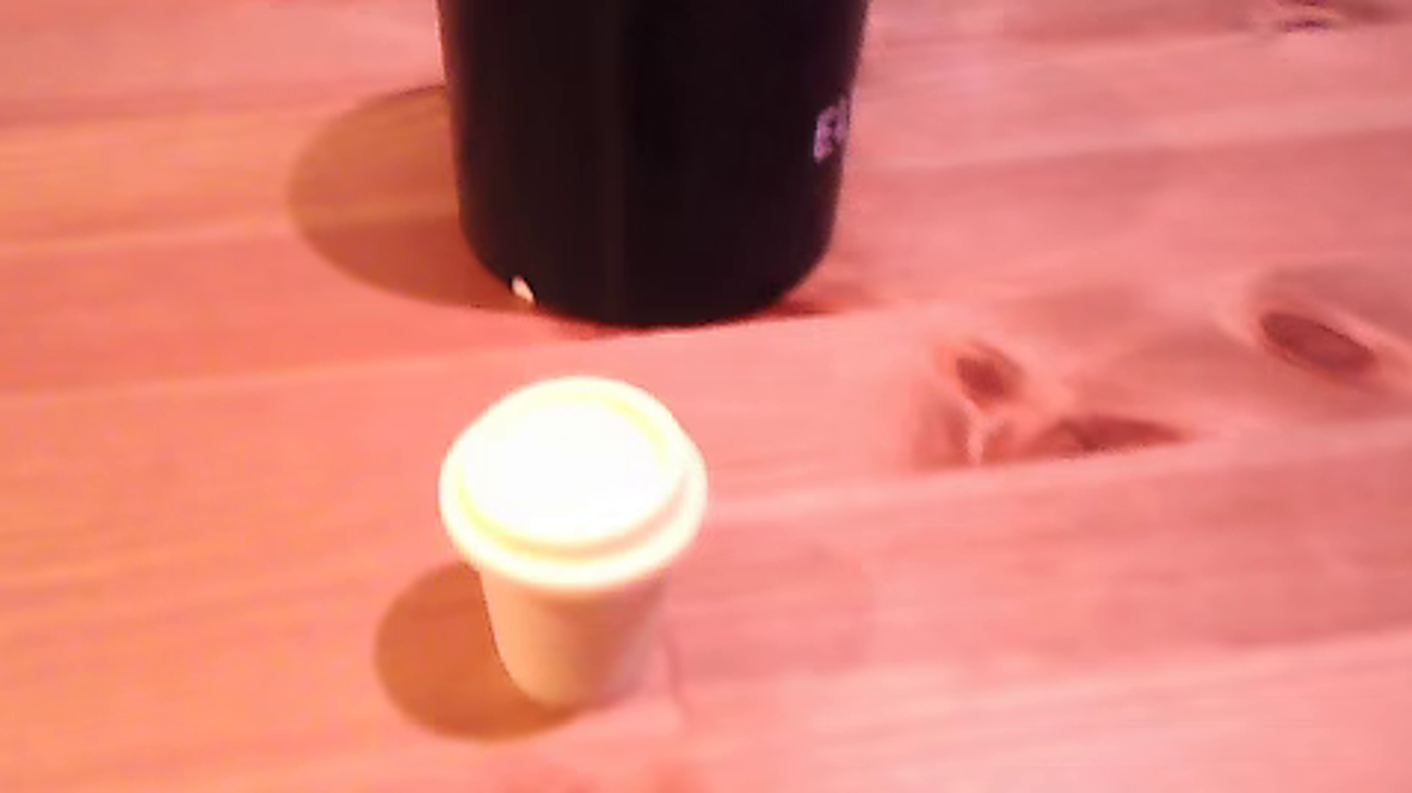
> Quick one: is the cup near (575, 492) under 20 millimeters wide? Write 1 for yes and 0 for no.
0
